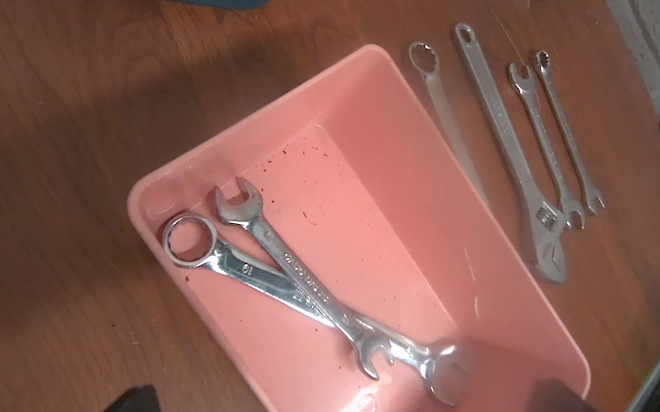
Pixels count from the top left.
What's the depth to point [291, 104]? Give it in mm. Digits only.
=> 199
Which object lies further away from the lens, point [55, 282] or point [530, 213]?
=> point [530, 213]
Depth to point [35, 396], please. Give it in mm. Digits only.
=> 203
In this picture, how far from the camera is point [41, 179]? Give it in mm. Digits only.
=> 216
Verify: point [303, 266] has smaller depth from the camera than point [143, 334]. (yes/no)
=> No
